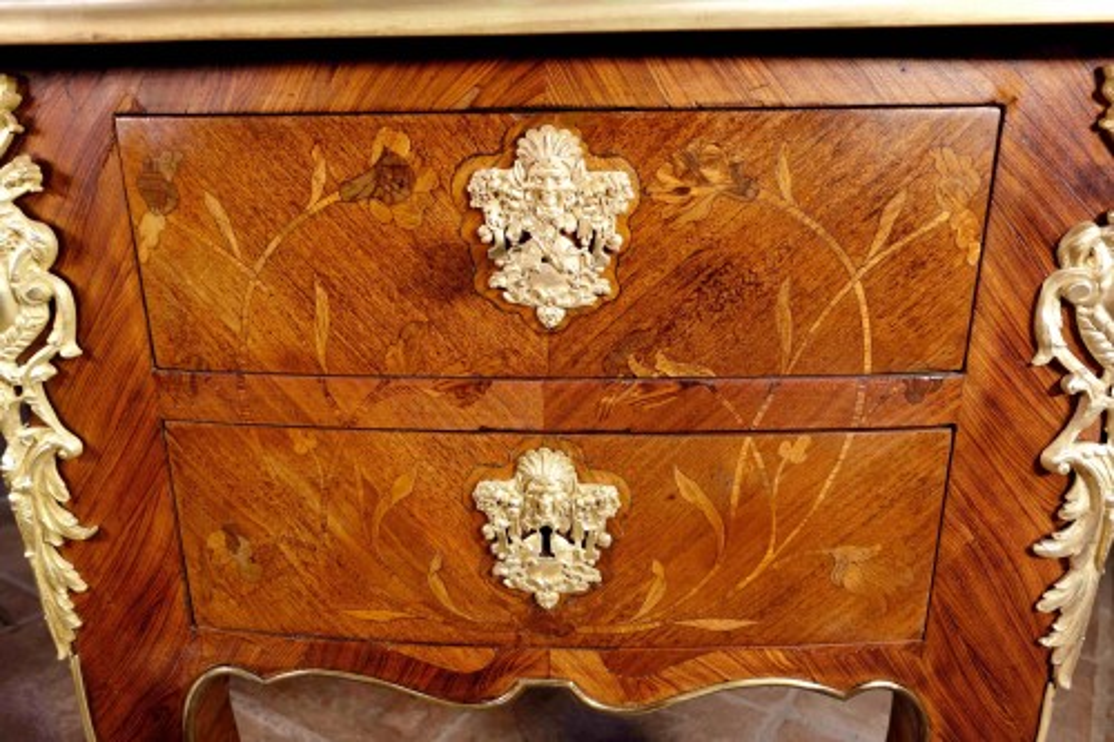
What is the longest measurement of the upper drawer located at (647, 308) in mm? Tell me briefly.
388 mm or so.
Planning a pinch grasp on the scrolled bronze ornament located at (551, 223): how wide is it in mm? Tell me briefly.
67 mm, roughly.
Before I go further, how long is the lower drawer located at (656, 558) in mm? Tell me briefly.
It's about 374 mm long.
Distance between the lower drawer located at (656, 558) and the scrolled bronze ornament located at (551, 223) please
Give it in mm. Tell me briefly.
Straight line: 179 mm.
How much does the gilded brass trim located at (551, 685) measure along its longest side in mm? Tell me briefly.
Best guess, 391 mm.
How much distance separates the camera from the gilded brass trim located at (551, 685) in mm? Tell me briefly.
Somewhere near 728 mm.
